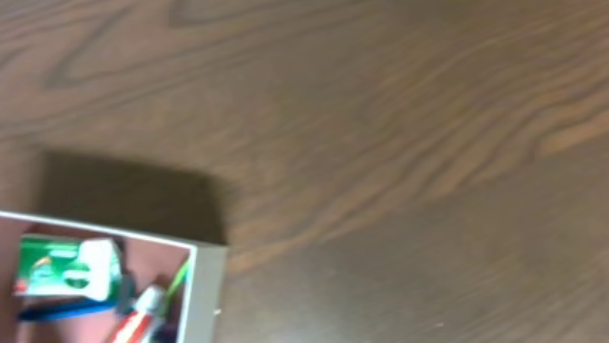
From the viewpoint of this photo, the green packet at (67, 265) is 42.1 cm away.
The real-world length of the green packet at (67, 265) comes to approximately 9.0 cm.
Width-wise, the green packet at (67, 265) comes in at 5.1 cm.
